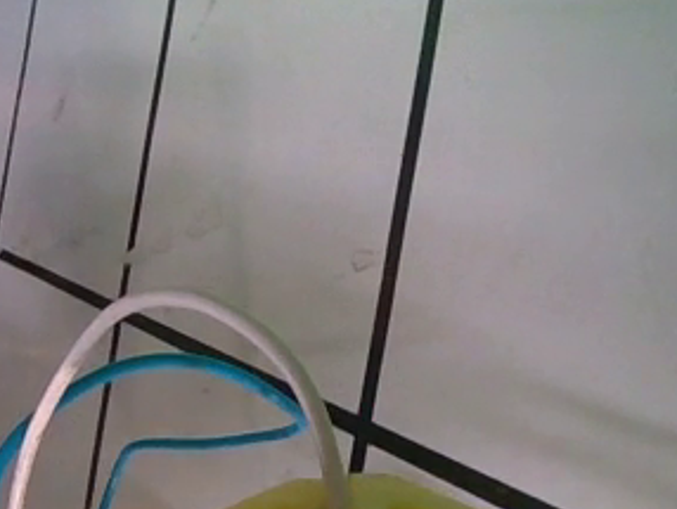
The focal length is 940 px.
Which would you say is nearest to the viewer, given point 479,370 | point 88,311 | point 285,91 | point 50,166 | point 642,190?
point 642,190

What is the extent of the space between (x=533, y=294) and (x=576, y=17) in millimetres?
44

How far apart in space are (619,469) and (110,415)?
0.502ft

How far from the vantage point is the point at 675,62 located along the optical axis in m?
0.131

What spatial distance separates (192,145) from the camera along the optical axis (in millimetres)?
228

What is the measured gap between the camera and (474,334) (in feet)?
0.512

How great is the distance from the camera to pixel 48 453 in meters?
0.276

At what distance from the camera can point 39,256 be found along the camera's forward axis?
295 mm

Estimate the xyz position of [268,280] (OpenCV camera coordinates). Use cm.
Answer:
(-1.5, 0.5, 20.1)

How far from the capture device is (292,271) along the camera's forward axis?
194 millimetres

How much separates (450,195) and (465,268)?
1.3 cm

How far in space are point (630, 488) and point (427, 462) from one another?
3.9 cm

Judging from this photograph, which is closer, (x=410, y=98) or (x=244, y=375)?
(x=410, y=98)

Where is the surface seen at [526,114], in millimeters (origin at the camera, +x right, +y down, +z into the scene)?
(30, -23, 151)

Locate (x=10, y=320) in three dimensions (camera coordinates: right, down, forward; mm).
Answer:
(-108, 22, 308)

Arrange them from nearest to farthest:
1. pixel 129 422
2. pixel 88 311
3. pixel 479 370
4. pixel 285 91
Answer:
pixel 479 370 → pixel 285 91 → pixel 129 422 → pixel 88 311

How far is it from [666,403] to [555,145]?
4.2 centimetres

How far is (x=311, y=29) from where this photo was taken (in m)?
0.196

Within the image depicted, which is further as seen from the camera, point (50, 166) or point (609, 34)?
point (50, 166)

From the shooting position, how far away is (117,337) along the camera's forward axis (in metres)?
0.250

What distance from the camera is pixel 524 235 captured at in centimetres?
14.9

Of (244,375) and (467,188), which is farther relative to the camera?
(244,375)
